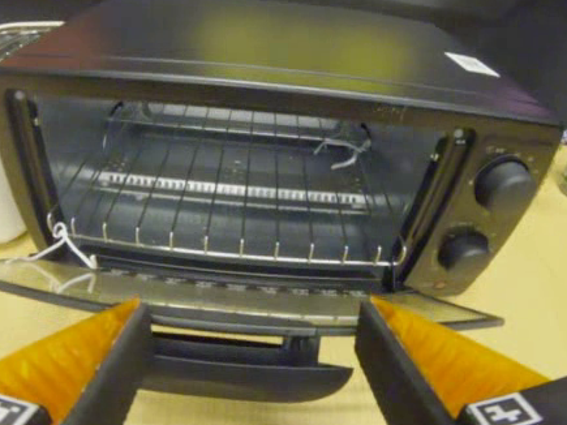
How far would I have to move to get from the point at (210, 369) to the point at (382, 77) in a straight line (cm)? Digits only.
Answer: 17.6
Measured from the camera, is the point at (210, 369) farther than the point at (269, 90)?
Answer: no
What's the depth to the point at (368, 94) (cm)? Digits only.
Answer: 18.8
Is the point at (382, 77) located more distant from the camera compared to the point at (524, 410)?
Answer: yes
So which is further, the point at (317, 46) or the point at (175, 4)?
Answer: point at (175, 4)
